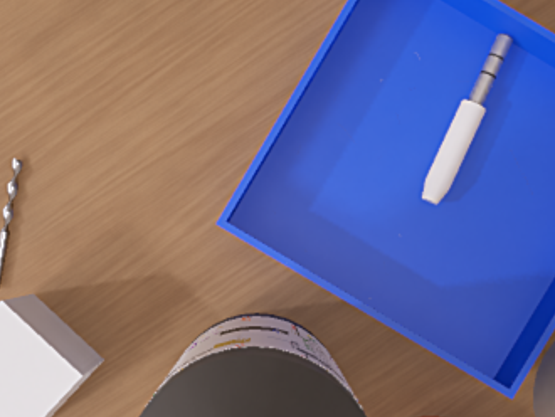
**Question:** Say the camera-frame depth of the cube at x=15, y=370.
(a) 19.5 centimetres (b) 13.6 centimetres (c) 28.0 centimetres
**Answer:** c

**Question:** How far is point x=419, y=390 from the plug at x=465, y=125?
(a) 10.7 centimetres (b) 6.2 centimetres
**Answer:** a

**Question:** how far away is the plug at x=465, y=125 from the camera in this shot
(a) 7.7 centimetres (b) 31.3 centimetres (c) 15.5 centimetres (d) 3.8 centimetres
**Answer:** b

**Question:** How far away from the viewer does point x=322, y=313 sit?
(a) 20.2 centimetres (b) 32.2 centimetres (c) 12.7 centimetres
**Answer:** b

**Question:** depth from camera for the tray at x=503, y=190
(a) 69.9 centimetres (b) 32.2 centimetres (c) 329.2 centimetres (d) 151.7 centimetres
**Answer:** b

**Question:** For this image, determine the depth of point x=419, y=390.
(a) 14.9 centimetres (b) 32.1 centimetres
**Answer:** b

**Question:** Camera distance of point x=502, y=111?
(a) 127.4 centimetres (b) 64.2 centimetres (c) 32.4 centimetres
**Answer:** c

